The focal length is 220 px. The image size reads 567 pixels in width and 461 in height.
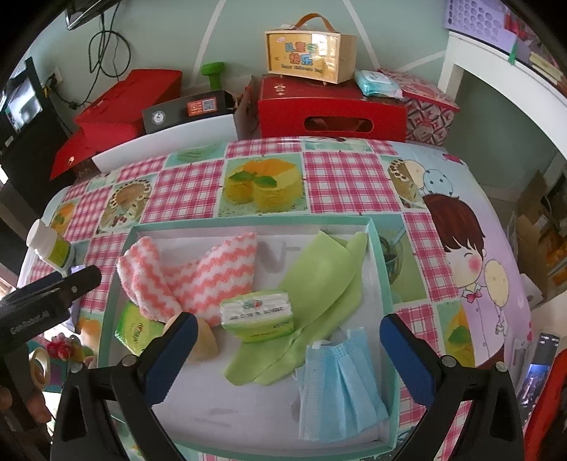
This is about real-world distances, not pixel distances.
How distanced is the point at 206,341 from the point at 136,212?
0.244 metres

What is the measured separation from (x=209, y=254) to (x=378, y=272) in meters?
0.166

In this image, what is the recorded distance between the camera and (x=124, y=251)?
0.708 ft

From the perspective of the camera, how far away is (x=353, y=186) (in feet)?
0.939

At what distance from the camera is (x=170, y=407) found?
140 mm

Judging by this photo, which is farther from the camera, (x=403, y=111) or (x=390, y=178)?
(x=403, y=111)

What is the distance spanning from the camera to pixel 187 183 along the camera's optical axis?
0.310m

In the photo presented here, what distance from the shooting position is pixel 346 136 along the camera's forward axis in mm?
425

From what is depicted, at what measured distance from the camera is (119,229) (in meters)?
0.273

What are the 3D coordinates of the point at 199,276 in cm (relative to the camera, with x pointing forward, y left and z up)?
(19.4, 8.0, -4.3)

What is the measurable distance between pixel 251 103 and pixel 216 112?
0.444ft

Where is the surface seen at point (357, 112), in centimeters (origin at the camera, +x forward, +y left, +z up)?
(39.6, -15.4, 25.4)

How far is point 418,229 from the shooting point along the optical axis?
0.242m

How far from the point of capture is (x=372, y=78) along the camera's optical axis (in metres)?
0.384

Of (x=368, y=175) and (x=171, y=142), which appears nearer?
(x=368, y=175)

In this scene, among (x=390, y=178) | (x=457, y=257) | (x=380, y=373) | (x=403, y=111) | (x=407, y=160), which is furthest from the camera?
(x=403, y=111)

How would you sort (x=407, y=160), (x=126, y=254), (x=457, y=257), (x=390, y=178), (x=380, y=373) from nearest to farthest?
(x=380, y=373) < (x=126, y=254) < (x=457, y=257) < (x=390, y=178) < (x=407, y=160)

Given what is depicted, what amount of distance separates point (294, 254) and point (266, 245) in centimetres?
3.3

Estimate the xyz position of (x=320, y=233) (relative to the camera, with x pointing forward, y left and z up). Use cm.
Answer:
(23.3, -3.9, -0.3)

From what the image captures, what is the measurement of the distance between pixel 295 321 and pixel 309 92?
44.2cm

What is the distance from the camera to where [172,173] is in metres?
0.327

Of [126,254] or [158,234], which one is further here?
[158,234]

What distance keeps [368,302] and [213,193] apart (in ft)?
0.780
